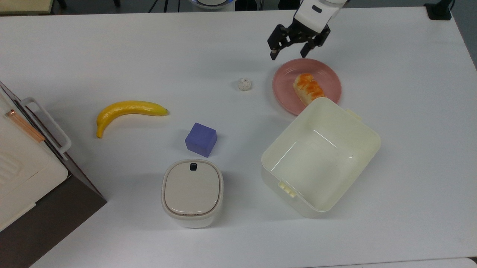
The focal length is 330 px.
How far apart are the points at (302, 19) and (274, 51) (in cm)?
16.3
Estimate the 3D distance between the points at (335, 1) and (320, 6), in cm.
3.3
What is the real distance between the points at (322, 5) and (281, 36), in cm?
12.6
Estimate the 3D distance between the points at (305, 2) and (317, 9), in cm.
2.8
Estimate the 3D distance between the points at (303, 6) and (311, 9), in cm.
1.7
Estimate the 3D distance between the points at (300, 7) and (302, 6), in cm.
0.4
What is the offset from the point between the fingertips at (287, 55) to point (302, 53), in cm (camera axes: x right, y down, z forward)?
4.0, -0.7, 1.5
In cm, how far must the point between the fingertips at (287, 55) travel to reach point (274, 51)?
5.9
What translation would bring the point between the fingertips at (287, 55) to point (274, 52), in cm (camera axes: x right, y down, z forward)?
-4.0, 0.3, -4.4
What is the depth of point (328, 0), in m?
0.670
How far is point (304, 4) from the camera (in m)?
0.673
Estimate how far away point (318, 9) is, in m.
0.674
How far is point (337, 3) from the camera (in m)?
0.678
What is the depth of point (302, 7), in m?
0.671
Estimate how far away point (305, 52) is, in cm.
87.6
